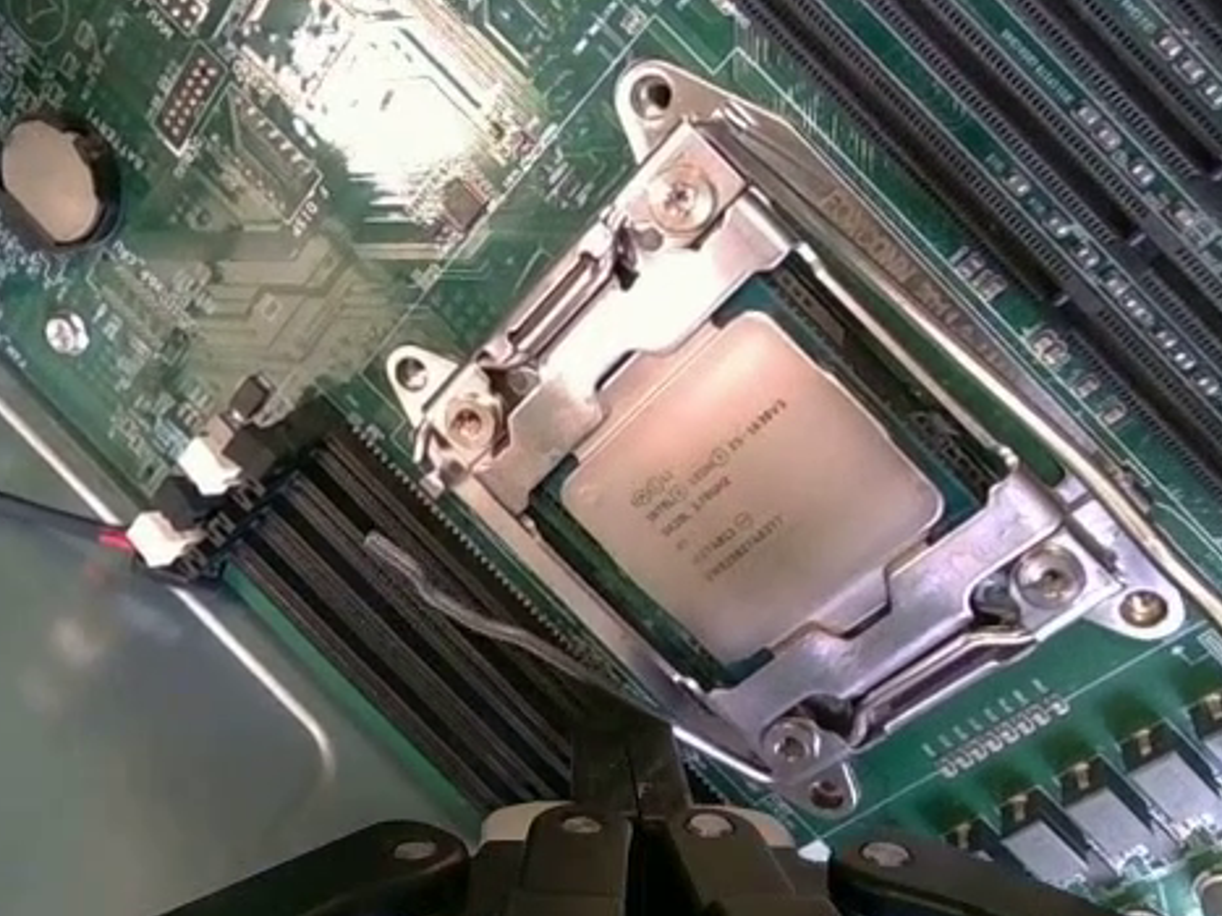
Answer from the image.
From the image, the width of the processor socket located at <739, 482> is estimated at 50 millimeters.
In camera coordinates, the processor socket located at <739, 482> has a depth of 145 millimeters.
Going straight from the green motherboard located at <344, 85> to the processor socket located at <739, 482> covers 83 millimeters.
